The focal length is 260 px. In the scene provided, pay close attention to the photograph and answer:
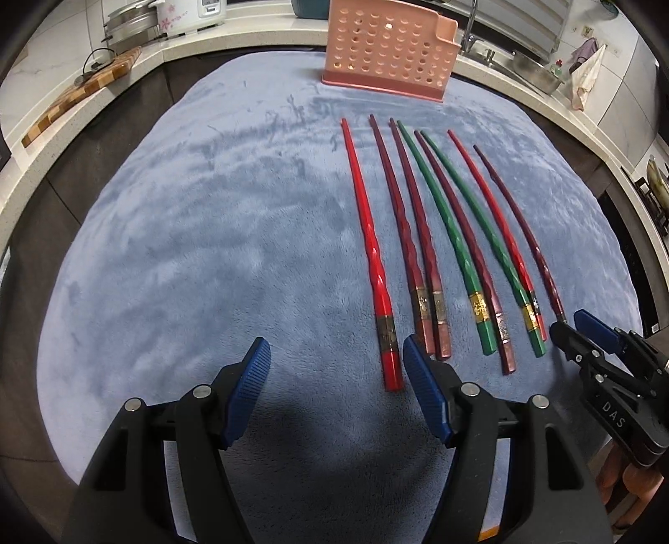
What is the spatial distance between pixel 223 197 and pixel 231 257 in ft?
0.168

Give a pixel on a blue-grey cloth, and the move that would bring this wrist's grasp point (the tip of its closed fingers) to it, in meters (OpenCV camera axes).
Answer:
(188, 250), offset (-0.091, -0.048, 0.010)

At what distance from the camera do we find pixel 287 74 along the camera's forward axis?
30.7 centimetres

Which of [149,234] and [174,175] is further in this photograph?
[174,175]

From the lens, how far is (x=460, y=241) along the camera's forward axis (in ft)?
0.542

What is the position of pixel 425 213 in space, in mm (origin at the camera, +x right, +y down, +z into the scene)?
(66, -43, 178)

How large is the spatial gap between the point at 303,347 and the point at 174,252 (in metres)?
0.100

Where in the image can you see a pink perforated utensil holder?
[386, 52]

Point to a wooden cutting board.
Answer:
[79, 94]

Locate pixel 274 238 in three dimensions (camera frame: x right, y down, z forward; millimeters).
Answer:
(-37, -20, 152)

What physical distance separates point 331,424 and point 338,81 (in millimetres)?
382

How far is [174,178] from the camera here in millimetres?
171

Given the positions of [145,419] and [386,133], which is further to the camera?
[386,133]

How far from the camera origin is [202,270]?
13.7 centimetres

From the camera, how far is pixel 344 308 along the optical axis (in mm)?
138

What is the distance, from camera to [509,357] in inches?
5.05

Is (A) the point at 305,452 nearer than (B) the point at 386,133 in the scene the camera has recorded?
Yes

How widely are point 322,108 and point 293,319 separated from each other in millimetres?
232

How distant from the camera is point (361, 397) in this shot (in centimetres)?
11.6

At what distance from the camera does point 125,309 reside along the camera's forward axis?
0.388ft
